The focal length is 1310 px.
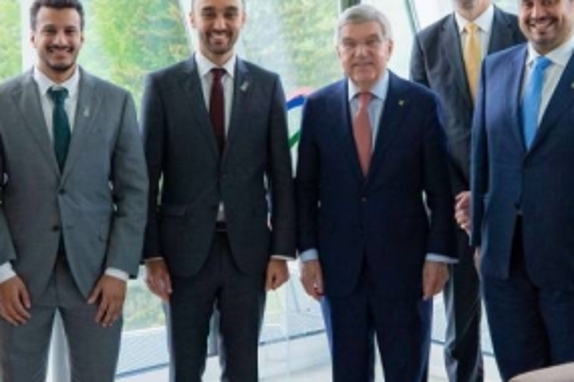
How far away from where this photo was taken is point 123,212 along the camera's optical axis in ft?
13.7

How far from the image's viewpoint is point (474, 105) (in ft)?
16.0

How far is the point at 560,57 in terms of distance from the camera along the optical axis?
415 centimetres

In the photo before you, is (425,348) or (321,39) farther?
(321,39)

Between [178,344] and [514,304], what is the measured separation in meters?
1.12

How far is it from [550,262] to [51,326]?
160cm

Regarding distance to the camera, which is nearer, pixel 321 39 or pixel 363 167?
pixel 363 167

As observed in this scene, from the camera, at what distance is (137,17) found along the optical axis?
21.4 ft

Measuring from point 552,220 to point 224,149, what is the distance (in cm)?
109

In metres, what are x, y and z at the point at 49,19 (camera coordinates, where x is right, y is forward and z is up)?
(-0.75, 4.11, 0.54)

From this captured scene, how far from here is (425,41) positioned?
5072mm

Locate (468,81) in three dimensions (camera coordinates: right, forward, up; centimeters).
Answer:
(68, 494, 41)

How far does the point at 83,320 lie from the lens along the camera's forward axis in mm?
4184

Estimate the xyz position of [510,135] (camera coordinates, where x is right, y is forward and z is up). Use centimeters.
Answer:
(71, 416, 18)

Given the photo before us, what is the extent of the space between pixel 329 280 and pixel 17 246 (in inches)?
41.3

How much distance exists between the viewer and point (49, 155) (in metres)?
4.11

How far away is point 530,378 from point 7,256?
1724 millimetres

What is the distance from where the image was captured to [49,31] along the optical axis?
4124 millimetres

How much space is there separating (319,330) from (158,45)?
165 centimetres

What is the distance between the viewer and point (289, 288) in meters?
5.82

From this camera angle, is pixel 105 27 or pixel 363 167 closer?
pixel 363 167
